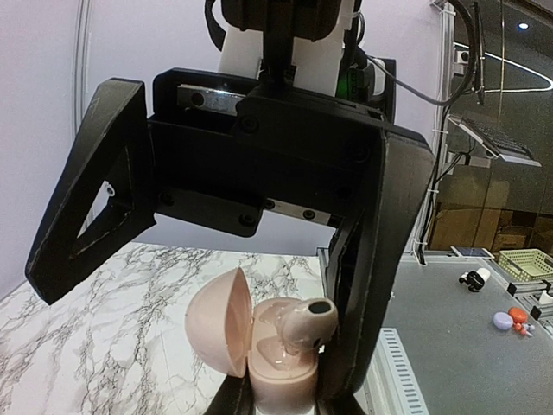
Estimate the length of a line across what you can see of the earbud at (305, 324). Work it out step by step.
True size ≈ 1.8 cm
Edges: (277, 332), (337, 317)
Apparent size = √((337 − 277)² + (332 − 317)²) = 62 px
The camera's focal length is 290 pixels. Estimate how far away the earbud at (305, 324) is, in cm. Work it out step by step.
Depth = focal length × true size ÷ apparent size = 290 × 1.8 ÷ 62 = 8.4 cm
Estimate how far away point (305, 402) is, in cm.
7.2
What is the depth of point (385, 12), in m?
0.58
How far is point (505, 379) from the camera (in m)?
0.33
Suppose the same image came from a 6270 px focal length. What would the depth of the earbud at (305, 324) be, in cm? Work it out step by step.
Depth = focal length × true size ÷ apparent size = 6270 × 1.8 ÷ 62 = 182.0 cm
